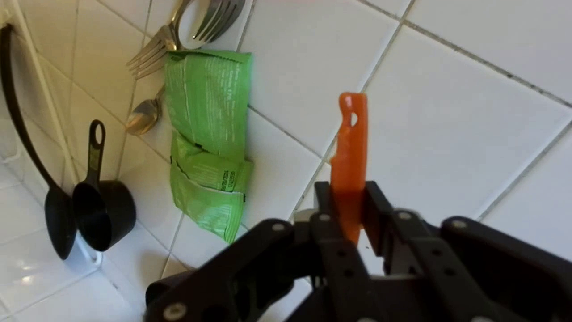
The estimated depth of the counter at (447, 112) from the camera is 21 centimeters.
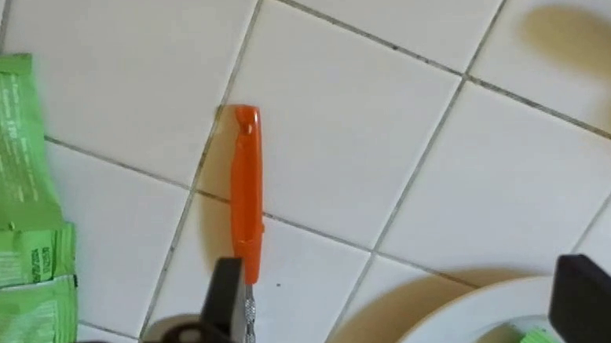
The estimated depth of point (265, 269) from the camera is 35 centimeters.
